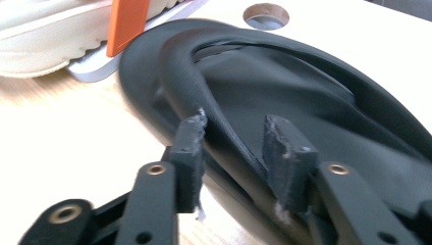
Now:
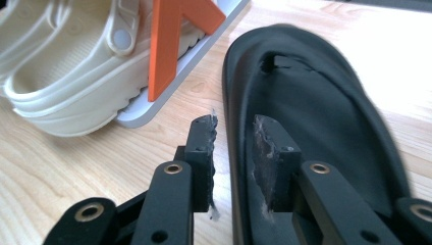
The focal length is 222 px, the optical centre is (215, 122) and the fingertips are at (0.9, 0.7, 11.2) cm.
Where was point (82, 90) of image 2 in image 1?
[23, 24]
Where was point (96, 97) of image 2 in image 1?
[42, 37]
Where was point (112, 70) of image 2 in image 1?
[65, 11]
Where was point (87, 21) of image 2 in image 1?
out of view
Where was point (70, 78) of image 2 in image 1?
[13, 7]
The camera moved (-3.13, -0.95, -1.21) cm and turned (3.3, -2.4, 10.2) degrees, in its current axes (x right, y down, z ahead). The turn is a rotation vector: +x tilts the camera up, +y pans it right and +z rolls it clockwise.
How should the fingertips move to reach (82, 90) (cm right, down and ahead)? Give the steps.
In image 1: (23, 24)
Lens distortion: small
Corrected for the turn = (23, 24) rotated by (-3.3, 2.4, -10.2) degrees = (30, 74)
Shift in x = 30 - 82 = -52 px
Pixels from centre = 30 - 215 = -185 px
Depth = (focal length * move right - pixels from centre * move ahead) / shift = (222 * (-3.13) - (-185) * (-1.21)) / (-52) = (-694.86 - 223.85) / (-52) = -918.71 / (-52) = 17.7 cm
Right of the camera = (x - centre x) * depth / focal length = (82 - 215) * 17.7 / 222 = -10.6 cm
Down from the camera = (y - centre y) * depth / focal length = (90 - 122) * 17.7 / 222 = -2.6 cm
From the fingertips = (right, down, depth) - fingertips = (-10.6, -2.6, 17.7) - (0.9, 0.7, 11.2) = (-11.5, -3.3, 6.5) cm
Between the fingers? no
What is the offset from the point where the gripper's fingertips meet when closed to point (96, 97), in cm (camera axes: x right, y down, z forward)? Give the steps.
In image 1: (42, 37)
Lens distortion: small
Corrected for the turn = (42, 37) rotated by (-3.3, 2.4, -10.2) degrees = (49, 83)
Shift in x = 49 - 96 = -47 px
Pixels from centre = 49 - 215 = -166 px
Depth = (focal length * move right - pixels from centre * move ahead) / shift = (222 * (-3.13) - (-166) * (-1.21)) / (-47) = (-694.86 - 200.86) / (-47) = -895.72 / (-47) = 19.1 cm
Right of the camera = (x - centre x) * depth / focal length = (96 - 215) * 19.1 / 222 = -10.2 cm
Down from the camera = (y - centre y) * depth / focal length = (97 - 122) * 19.1 / 222 = -2.2 cm
From the fingertips = (right, down, depth) - fingertips = (-10.2, -2.2, 19.1) - (0.9, 0.7, 11.2) = (-11.1, -2.9, 7.9) cm
Between the fingers? no
